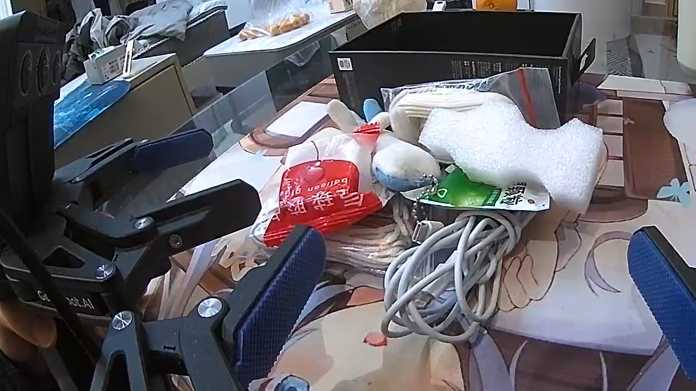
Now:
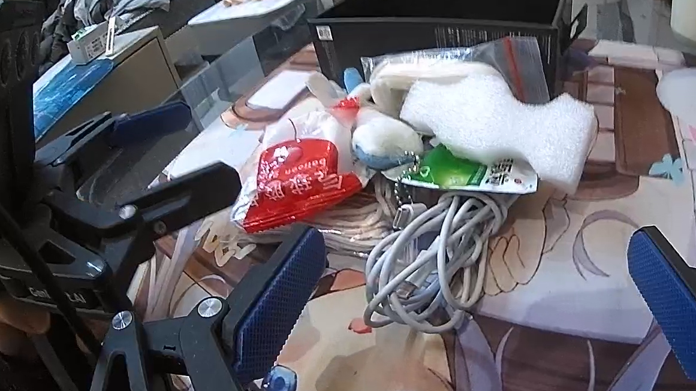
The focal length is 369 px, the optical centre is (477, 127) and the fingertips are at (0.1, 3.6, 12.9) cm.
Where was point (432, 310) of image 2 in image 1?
[447, 324]
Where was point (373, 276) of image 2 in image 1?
[391, 288]
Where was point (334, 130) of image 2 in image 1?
[355, 152]
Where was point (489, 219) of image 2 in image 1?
[503, 239]
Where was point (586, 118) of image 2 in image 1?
[596, 140]
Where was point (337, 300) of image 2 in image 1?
[354, 315]
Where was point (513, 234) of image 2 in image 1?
[527, 254]
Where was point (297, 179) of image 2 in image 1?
[319, 196]
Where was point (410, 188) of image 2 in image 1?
[428, 208]
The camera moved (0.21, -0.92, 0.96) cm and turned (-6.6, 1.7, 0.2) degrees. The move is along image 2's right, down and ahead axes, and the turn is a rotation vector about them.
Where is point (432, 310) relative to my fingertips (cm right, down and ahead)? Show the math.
In image 1: (447, 324)
Lens distortion: too large to triangulate
Estimated depth ≈ 14.1 cm
Right of the camera ≈ -1.9 cm
Down from the camera ≈ 7.7 cm
Offset = (right, down, depth) − fingertips = (-1.9, 7.7, 14.1) − (0.1, 3.6, 12.9) = (-2.0, 4.1, 1.2) cm
Between the fingers? no
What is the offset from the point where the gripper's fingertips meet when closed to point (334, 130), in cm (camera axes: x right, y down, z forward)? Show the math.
In image 1: (355, 152)
Lens distortion: small
Corrected for the turn = (355, 152) rotated by (6.6, -1.7, -0.2) degrees = (343, 110)
Parallax in y = 110 − 130 = -20 px
Pixels from centre = 110 − 127 = -17 px
Depth = (focal length × move down − pixels from centre × move ahead) / parallax = (369 × (-0.92) − (-17) × 0.96) / (-20) = (-339.48 − (-16.32)) / (-20) = -323.16 / (-20) = 16.2 cm
Right of the camera ≈ -6.6 cm
Down from the camera ≈ 0.1 cm
Offset = (right, down, depth) − fingertips = (-6.6, 0.1, 16.2) − (0.1, 3.6, 12.9) = (-6.7, -3.5, 3.3) cm
Between the fingers? no
